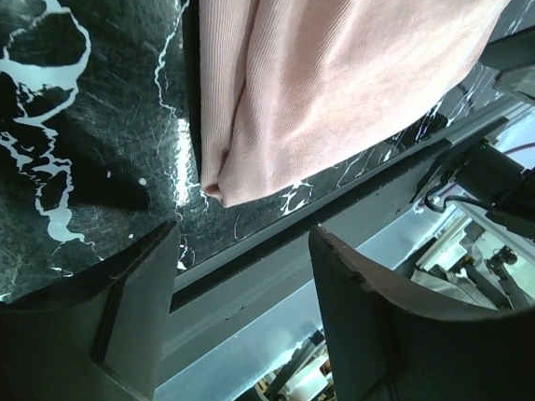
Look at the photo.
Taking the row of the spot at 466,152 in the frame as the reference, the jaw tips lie below it.
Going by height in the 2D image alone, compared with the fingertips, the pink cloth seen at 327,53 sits higher.
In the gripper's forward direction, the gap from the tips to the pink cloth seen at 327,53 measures 26mm.
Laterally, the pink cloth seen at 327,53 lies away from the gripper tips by 27mm to the right.
